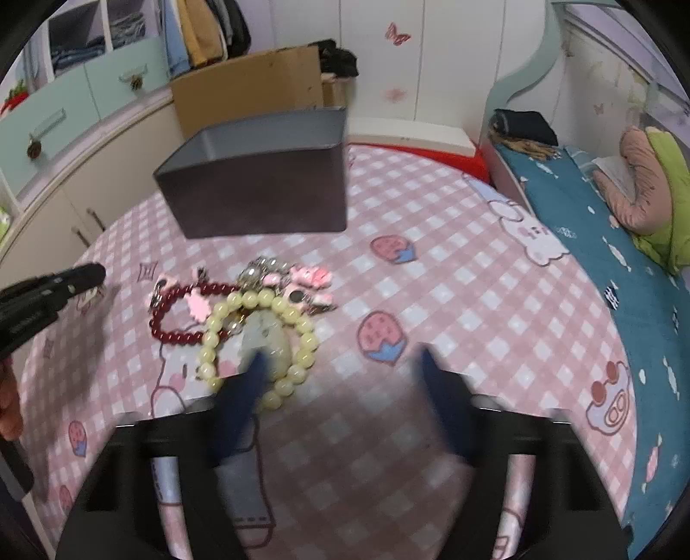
Q: Is the surface at (234, 158) less than 300 mm away from where the picture was taken?
A: Yes
Q: Checking: how far is the surface at (271, 319) from my camera right now?
A: It's 145 mm away.
Q: Report the depth value at the surface at (421, 235).
A: 189 mm.
Q: Tell me: the surface at (315, 409) or the surface at (308, 240), which is nearer the camera?
A: Pretty sure it's the surface at (315, 409).
Q: Estimate the distance between the camera and the surface at (451, 402).
A: Roughly 77 mm from the viewpoint.
Q: Report the depth value at the surface at (247, 334).
A: 142 mm, roughly.
Q: Give an estimate of the distance between the surface at (308, 240) and the surface at (421, 235).
A: Around 84 mm.
